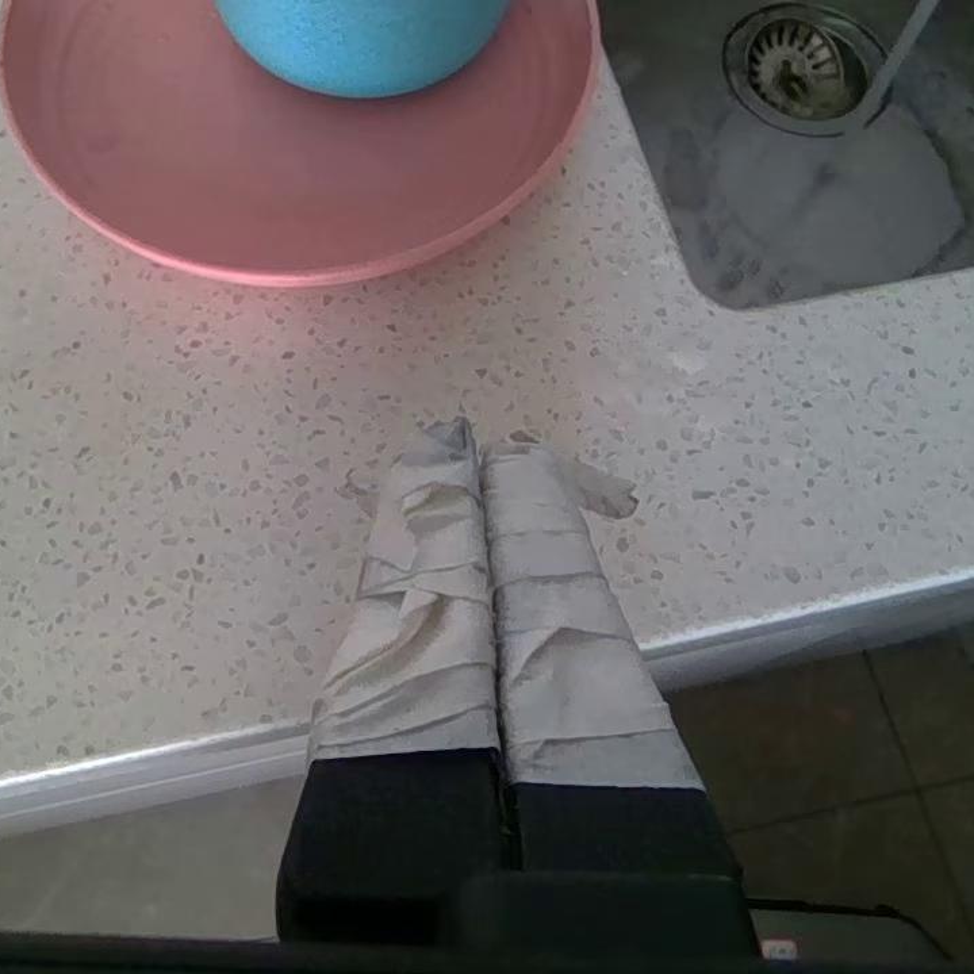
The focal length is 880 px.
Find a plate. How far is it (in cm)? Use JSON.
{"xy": [273, 176], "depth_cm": 29.2}
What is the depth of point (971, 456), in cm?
27.0
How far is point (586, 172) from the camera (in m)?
0.299
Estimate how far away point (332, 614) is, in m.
0.249
